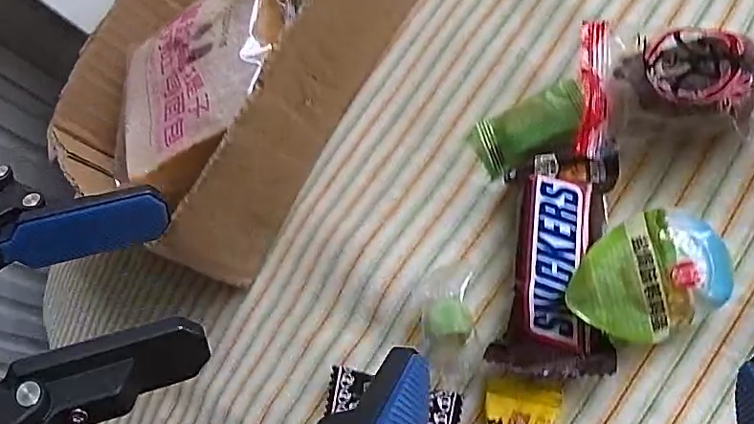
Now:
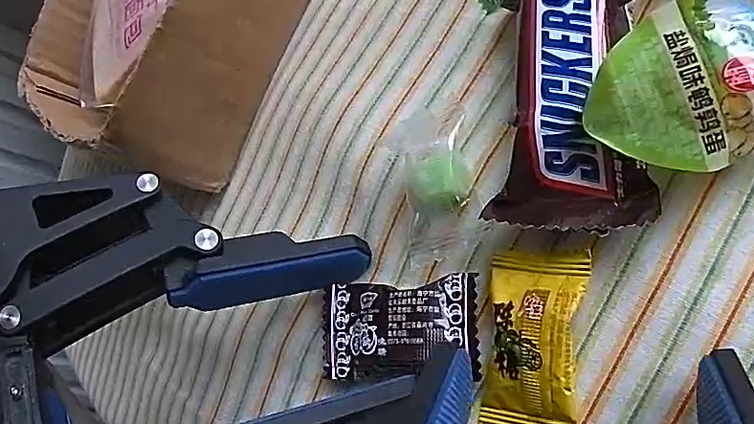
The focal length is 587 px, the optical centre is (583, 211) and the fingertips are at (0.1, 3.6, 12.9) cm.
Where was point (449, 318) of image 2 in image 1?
[437, 422]
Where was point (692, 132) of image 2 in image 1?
[644, 315]
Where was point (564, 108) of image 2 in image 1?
[551, 286]
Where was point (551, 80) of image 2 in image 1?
[543, 261]
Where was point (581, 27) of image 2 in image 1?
[569, 220]
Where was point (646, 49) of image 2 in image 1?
[617, 248]
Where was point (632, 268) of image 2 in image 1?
[590, 403]
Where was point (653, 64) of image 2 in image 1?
[620, 261]
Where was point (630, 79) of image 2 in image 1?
[602, 271]
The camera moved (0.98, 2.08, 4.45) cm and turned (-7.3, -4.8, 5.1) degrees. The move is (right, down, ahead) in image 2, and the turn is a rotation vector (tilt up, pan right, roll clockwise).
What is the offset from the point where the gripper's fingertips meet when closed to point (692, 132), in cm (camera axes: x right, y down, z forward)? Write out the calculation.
In image 1: (644, 315)
Lens distortion: small
With the camera's turn undone = (644, 315) rotated by (7.3, 4.8, -5.1) degrees = (699, 232)
Disparity in y = 232 − 132 = 100 px
Pixels from centre = 232 − 211 = 21 px
Depth = (focal length × move down − pixels from centre × move ahead) / disparity = (587 × 2.08 − 21 × 4.45) / 100 = (1220.96 − 93.45) / 100 = 1127.51 / 100 = 11.3 cm
Right of the camera = (x − centre x) × depth / focal length = (692 − 583) × 11.3 / 587 = 2.1 cm
Down from the camera = (y − centre y) × depth / focal length = (132 − 211) × 11.3 / 587 = -1.5 cm
Offset = (right, down, depth) − fingertips = (2.1, -1.5, 11.3) − (0.1, 3.6, 12.9) = (2.0, -5.1, -1.6) cm
Would the fingertips close on that exact spot? no
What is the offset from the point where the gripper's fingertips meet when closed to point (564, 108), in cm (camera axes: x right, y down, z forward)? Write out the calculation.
In image 1: (551, 286)
Lens distortion: small
With the camera's turn undone = (551, 286) rotated by (7.3, 4.8, -5.1) degrees = (604, 211)
Disparity in y = 211 − 108 = 103 px
Pixels from centre = 211 − 211 = 0 px
Depth = (focal length × move down − pixels from centre × move ahead) / disparity = (587 × 2.08 − 0 × 4.45) / 103 = (1220.96 − 0) / 103 = 1220.96 / 103 = 11.9 cm
Right of the camera = (x − centre x) × depth / focal length = (564 − 583) × 11.9 / 587 = -0.4 cm
Down from the camera = (y − centre y) × depth / focal length = (108 − 211) × 11.9 / 587 = -2.1 cm
Offset = (right, down, depth) − fingertips = (-0.4, -2.1, 11.9) − (0.1, 3.6, 12.9) = (-0.5, -5.7, -1.0) cm
Would the fingertips close on that exact spot? no
